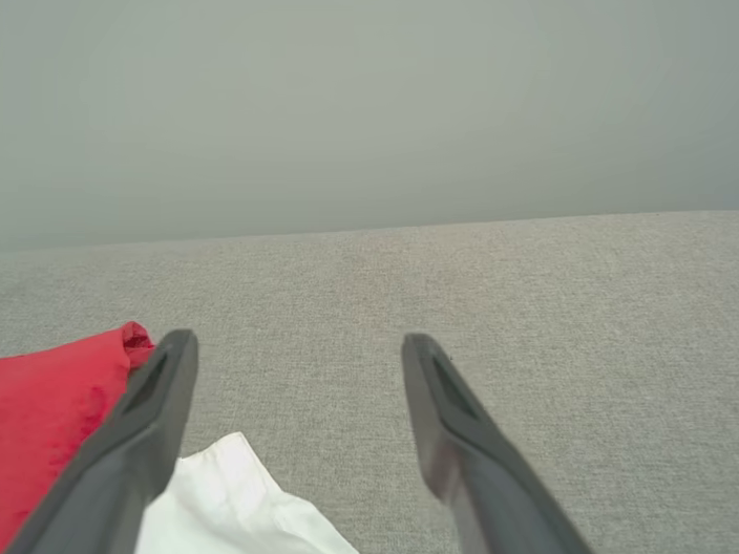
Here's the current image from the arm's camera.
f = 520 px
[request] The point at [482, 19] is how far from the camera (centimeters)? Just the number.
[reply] 55.1
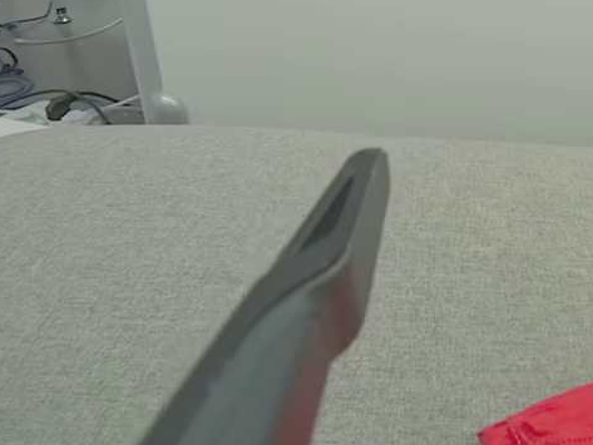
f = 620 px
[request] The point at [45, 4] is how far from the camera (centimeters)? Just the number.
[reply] 170.4
